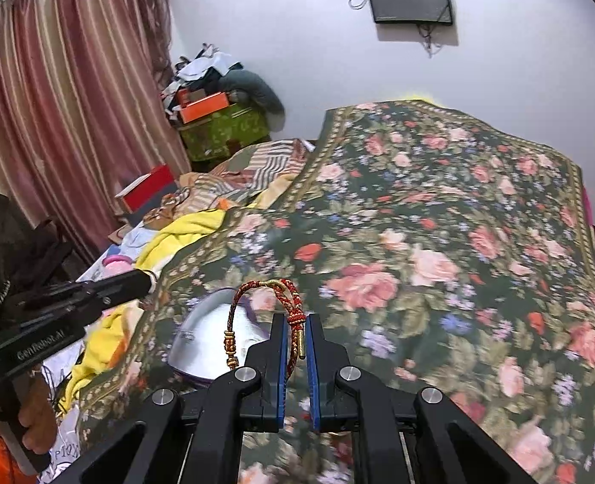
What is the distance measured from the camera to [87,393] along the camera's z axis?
243 millimetres

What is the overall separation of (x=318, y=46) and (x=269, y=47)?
329mm

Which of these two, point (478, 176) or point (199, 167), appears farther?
point (199, 167)

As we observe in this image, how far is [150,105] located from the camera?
144.0 centimetres

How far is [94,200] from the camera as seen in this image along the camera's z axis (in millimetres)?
1299

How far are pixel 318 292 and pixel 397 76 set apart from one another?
1382mm

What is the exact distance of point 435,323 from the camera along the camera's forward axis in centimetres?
19.7

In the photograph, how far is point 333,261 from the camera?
27.1cm

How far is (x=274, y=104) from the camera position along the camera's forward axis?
5.074 feet

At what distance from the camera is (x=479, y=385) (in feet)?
0.474

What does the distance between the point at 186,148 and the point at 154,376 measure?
1793mm

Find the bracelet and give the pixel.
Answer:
[256,309]

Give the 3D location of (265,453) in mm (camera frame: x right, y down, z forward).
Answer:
(-24, 164, 156)

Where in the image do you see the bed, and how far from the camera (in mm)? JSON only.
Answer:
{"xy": [448, 253], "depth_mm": 257}

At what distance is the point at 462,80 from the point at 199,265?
4.656ft

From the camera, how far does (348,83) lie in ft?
4.261

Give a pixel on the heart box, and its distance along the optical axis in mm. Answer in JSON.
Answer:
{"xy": [210, 339], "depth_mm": 230}

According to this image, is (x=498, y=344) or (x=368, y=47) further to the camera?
(x=368, y=47)

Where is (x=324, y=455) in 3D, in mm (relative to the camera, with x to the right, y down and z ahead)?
(22, 157, 148)

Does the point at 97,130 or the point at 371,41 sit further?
the point at 97,130
